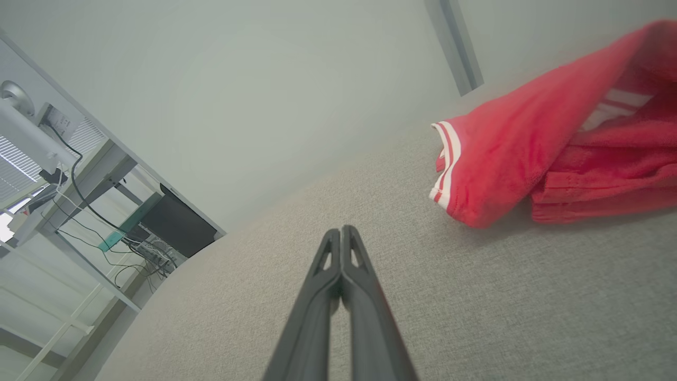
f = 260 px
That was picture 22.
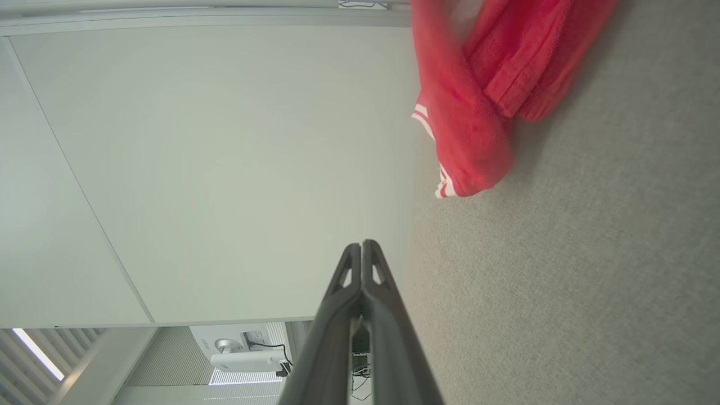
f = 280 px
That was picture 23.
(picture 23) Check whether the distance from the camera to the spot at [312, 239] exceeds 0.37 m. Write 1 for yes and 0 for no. 1
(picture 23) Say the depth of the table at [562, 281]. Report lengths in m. About 0.161 m.
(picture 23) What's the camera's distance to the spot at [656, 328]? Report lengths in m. Close to 0.116 m.
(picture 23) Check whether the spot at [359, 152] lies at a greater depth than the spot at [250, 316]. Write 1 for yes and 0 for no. 0
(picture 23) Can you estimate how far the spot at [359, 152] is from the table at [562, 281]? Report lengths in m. That's roughly 0.671 m.
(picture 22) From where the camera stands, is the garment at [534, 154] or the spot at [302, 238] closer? The garment at [534, 154].
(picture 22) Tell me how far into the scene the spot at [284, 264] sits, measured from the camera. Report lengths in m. Its depth is about 0.340 m.
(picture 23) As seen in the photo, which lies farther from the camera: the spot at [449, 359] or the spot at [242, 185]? The farther one is the spot at [242, 185].
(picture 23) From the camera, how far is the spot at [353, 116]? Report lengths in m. The depth is 0.728 m.
